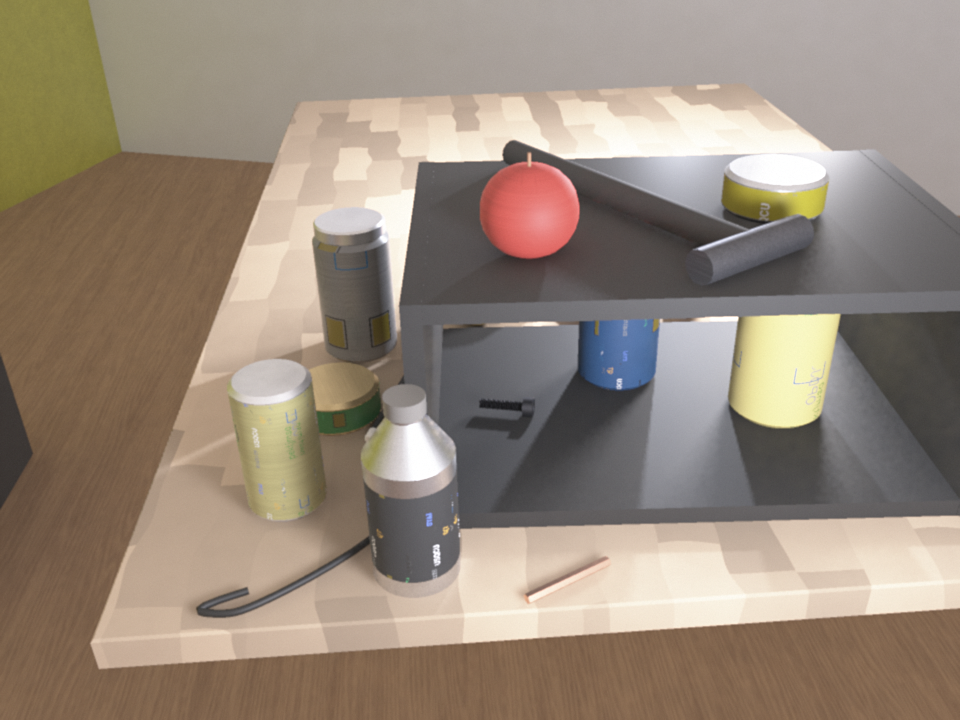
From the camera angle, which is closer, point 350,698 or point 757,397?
point 757,397

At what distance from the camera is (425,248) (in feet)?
2.429

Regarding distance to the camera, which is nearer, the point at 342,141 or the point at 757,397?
the point at 757,397

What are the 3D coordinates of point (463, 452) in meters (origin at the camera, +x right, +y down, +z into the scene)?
(-0.015, 0.082, 0.822)

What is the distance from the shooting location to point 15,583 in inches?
79.67

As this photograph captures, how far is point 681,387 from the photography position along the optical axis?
2.973 feet

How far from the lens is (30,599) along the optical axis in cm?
198.0

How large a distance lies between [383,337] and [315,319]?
0.135 metres

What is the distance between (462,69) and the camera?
400.6 cm

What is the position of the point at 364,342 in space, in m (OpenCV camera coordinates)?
(-0.121, -0.018, 0.976)

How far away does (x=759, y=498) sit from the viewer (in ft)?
2.483

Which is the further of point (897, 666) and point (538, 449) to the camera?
point (897, 666)

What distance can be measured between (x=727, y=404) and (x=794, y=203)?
8.32 inches

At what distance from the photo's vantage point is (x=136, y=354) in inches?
113.87

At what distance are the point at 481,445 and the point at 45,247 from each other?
3.339 metres

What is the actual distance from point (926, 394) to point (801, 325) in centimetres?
13.0

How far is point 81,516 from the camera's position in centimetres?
221.6
